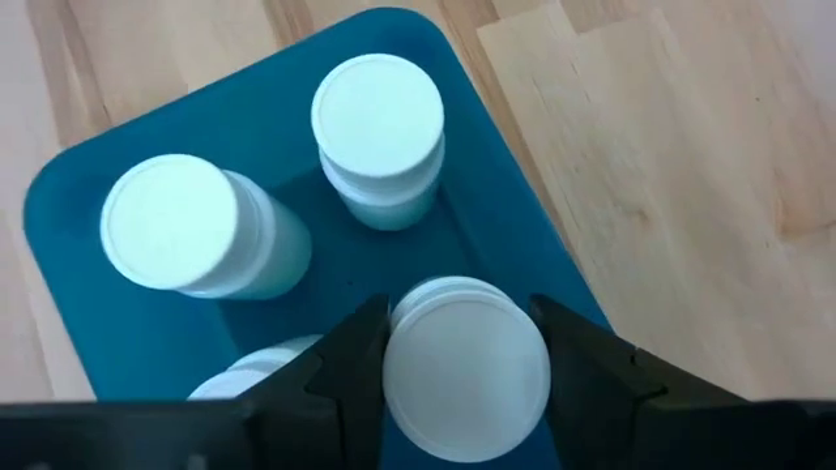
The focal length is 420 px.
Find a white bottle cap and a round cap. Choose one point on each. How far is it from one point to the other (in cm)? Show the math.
White bottle cap: at (465, 359), depth ≈ 8.6 cm
Round cap: at (379, 109), depth ≈ 11.1 cm
Difference in the image plane ≈ 6.2 cm
Depth difference = 11.1 - 8.6 = 2.5 cm
Distance = √(difference in the image plane² + depth difference²) = √(6.2² + 2.5²) = 6.7 cm
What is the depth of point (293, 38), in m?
0.191
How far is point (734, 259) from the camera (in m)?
0.182
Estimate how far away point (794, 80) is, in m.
0.195
